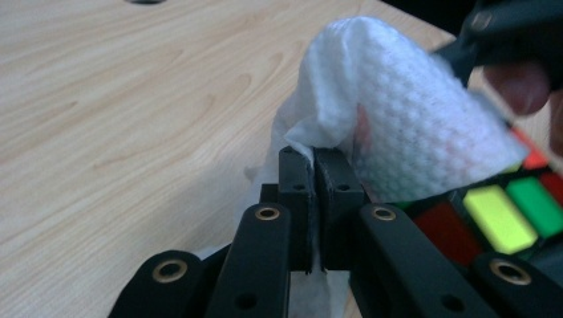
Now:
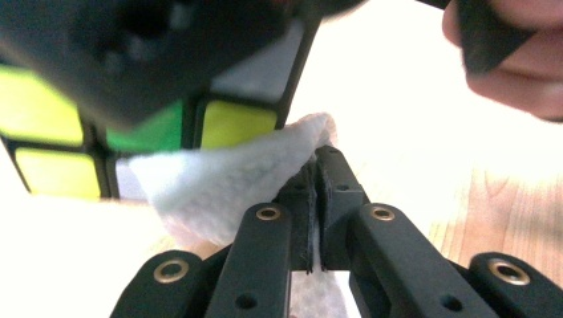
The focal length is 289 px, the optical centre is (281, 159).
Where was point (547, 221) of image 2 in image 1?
hidden
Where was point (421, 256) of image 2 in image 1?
on the gripper
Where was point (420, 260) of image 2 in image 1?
on the gripper
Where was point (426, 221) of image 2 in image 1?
hidden
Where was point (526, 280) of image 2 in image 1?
on the gripper
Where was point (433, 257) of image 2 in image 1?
on the gripper
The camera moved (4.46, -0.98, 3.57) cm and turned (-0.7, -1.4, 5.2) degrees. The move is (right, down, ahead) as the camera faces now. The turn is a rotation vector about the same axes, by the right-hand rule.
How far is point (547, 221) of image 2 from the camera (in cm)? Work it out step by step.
Same point in image 1: hidden, so can't triangulate
Estimated depth ≈ 16.6 cm
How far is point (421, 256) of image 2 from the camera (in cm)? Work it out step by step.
Same point in image 1: it moves with the camera, so can't triangulate
Estimated depth ≈ 6.7 cm
